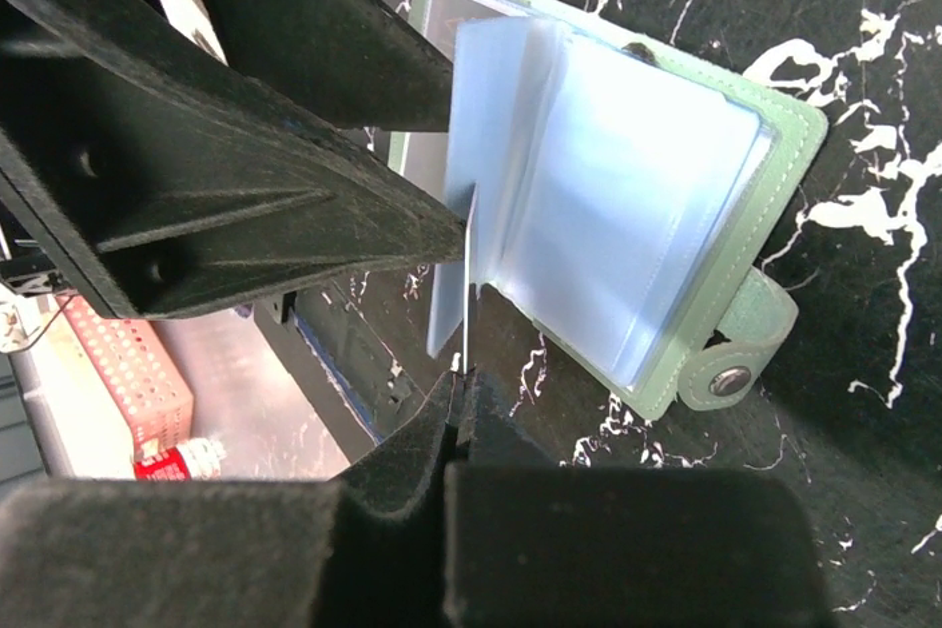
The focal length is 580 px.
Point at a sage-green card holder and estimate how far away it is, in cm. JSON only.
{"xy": [625, 157], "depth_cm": 16.6}
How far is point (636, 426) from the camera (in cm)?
20.1
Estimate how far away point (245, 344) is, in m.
0.51
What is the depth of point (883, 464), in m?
0.14
